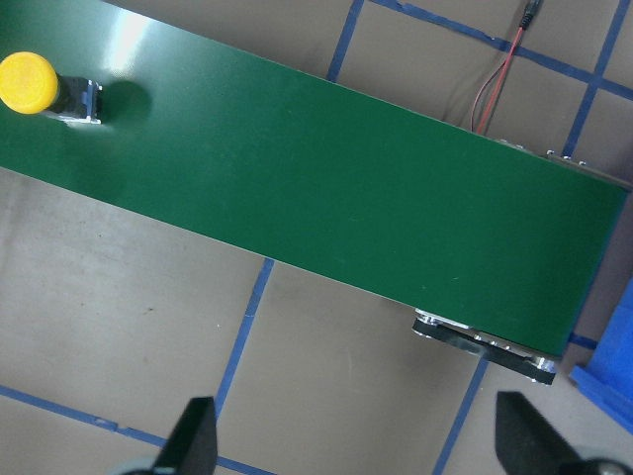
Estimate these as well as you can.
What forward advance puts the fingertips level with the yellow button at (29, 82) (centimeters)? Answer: 15.3 centimeters
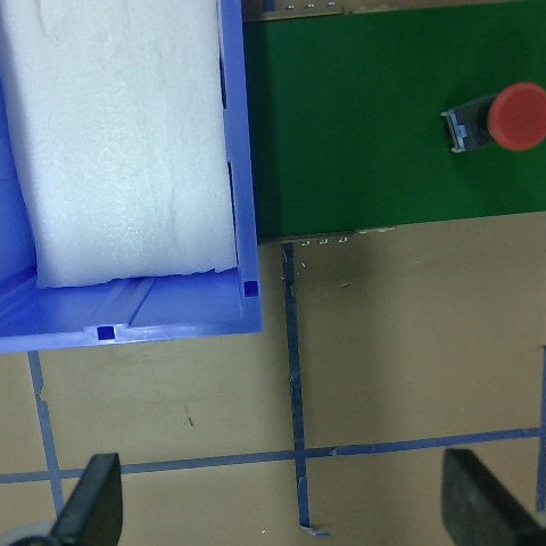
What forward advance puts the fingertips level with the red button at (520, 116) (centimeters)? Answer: 19.5 centimeters
